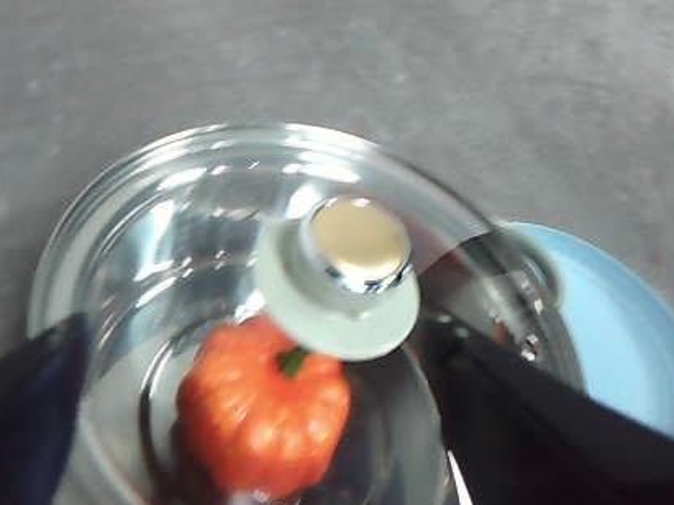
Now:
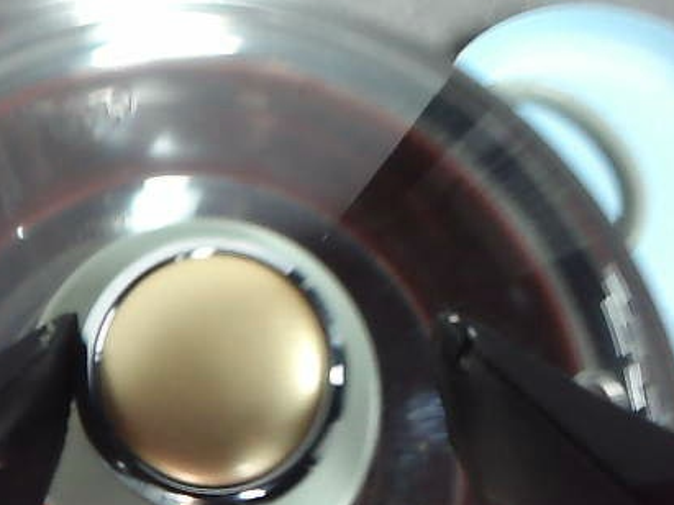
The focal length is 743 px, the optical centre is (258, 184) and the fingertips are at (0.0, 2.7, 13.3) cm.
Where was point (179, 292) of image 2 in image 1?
[346, 211]
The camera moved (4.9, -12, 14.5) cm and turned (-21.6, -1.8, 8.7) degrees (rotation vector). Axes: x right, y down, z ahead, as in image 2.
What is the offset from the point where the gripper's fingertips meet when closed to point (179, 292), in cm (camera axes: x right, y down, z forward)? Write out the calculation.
Same point in image 1: (346, 211)
Lens distortion: small
Without the rotation = (346, 211) rotated by (21.6, 1.8, -8.7) degrees = (357, -96)
Shift in y = -96 − 292 = -388 px
Pixels from centre = -96 − 184 = -280 px
Depth = (focal length × move down − pixels from centre × move ahead) / shift = (743 × (-12) − (-280) × 14.5) / (-388) = (-8916 − (-4060)) / (-388) = -4856 / (-388) = 12.5 cm
Right of the camera = (x − centre x) × depth / focal length = (179 − 258) × 12.5 / 743 = -1.3 cm
Down from the camera = (y − centre y) × depth / focal length = (292 − 184) × 12.5 / 743 = 1.8 cm
From the fingertips = (right, down, depth) − fingertips = (-1.3, 1.8, 12.5) − (0.0, 2.7, 13.3) = (-1.3, -0.9, -0.8) cm
If I closed now, would that point be between the fingertips? maybe
